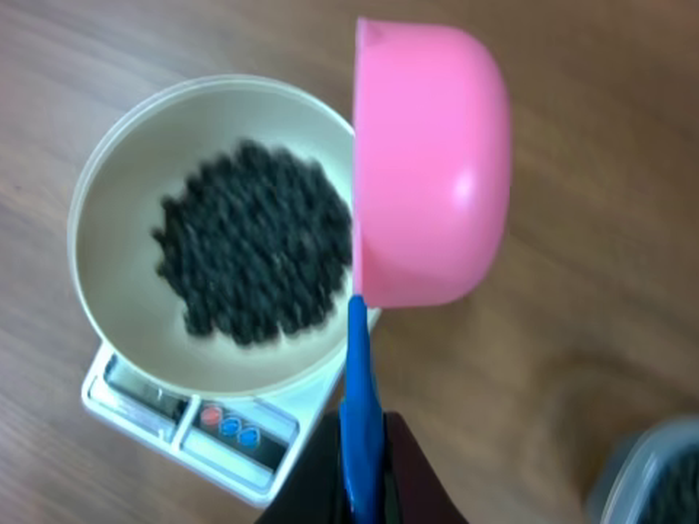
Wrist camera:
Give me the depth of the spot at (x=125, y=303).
approx. 26.7 centimetres
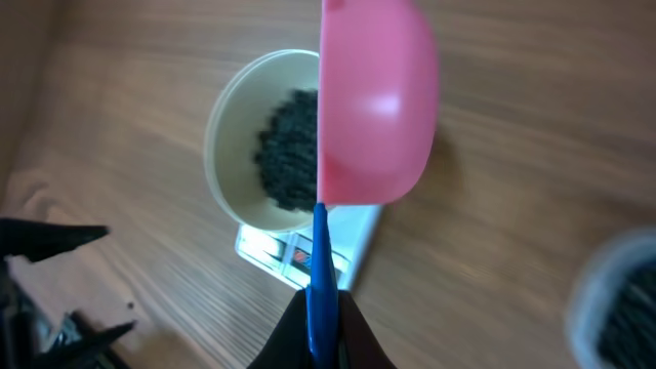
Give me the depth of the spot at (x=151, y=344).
approx. 49.6 centimetres
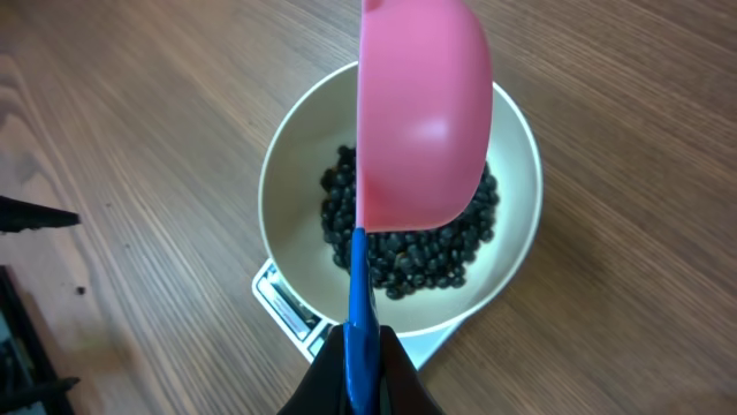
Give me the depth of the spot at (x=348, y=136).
approx. 28.4 centimetres
